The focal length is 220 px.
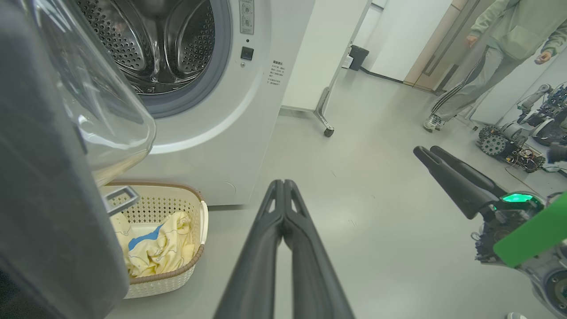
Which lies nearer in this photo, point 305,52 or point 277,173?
point 277,173

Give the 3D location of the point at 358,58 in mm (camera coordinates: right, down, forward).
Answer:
(1127, -1422, 3223)

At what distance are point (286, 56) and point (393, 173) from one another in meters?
1.004

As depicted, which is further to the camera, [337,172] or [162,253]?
[337,172]

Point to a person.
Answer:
(491, 53)

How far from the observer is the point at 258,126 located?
0.497 m

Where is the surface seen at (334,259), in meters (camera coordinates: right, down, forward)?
(0.160, 0.325, 0.669)

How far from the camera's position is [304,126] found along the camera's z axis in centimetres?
130.1

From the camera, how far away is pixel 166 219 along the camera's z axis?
0.546m

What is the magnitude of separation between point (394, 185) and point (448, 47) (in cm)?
342.6

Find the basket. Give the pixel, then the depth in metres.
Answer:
[177, 201], 0.538 metres

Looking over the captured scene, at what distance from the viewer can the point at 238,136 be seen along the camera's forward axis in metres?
0.500

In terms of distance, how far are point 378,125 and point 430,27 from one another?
2.517m

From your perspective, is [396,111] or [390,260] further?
[396,111]

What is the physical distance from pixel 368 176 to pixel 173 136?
0.918 m

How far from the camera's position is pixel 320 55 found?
3.690 feet

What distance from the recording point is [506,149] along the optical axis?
7.216ft

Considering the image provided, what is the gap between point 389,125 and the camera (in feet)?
5.701

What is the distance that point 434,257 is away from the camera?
790 millimetres
